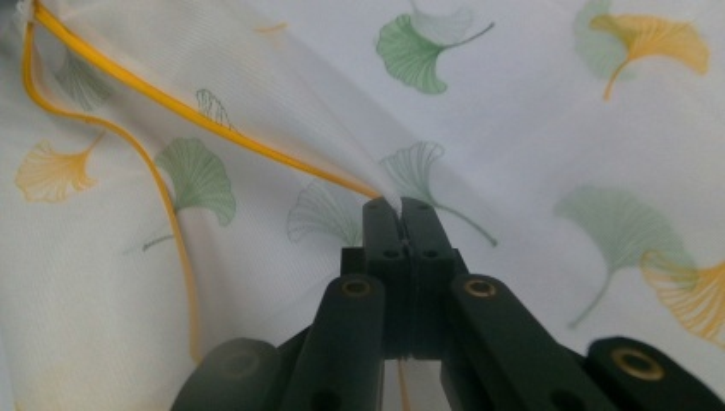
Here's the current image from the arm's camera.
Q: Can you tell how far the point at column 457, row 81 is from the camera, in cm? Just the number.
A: 18.3
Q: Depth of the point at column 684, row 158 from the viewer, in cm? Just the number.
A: 15.7
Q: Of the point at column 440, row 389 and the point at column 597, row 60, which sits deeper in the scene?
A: point at column 597, row 60
